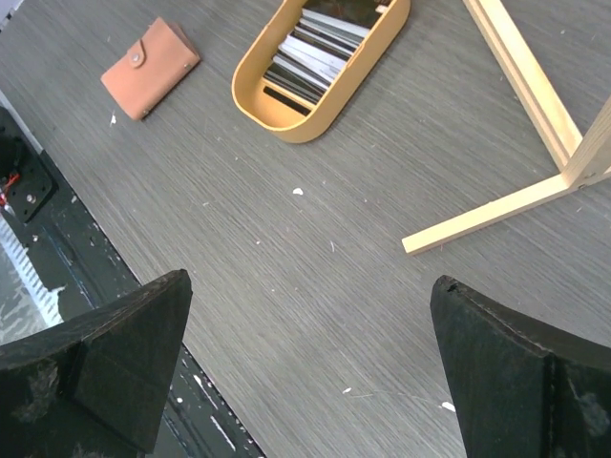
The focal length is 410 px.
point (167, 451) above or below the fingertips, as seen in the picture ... below
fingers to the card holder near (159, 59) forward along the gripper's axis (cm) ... 37.1
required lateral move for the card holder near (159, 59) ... left
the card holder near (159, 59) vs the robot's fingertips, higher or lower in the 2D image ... higher
